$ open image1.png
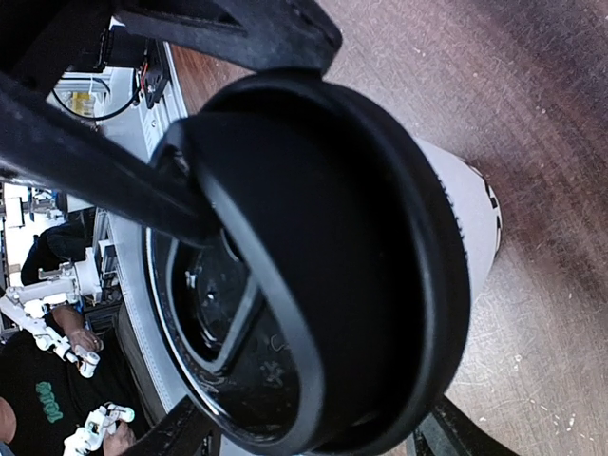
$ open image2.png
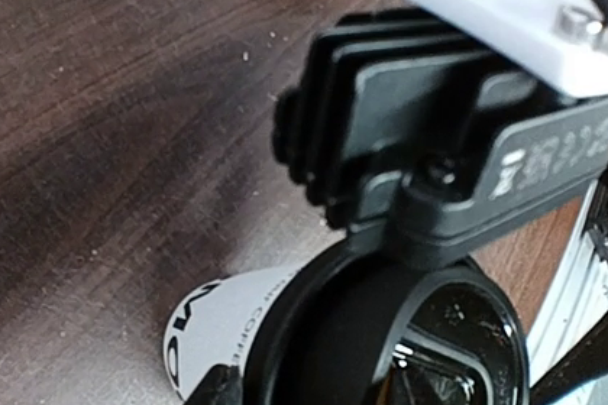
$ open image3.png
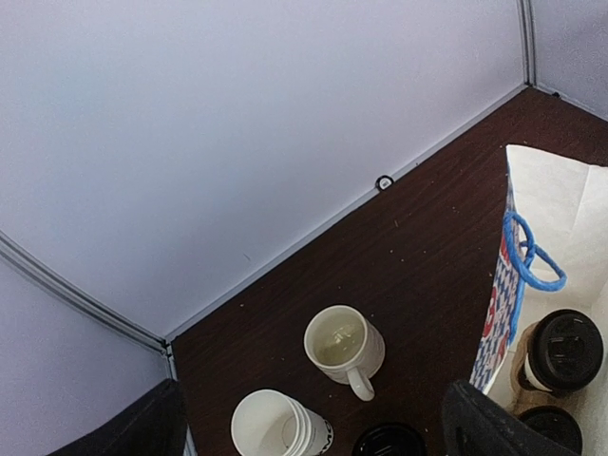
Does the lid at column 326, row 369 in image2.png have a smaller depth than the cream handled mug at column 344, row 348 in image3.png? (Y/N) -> Y
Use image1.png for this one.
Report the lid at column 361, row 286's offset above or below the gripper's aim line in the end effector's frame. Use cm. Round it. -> up 6
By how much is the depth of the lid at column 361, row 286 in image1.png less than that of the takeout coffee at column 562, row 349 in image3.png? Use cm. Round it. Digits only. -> 20
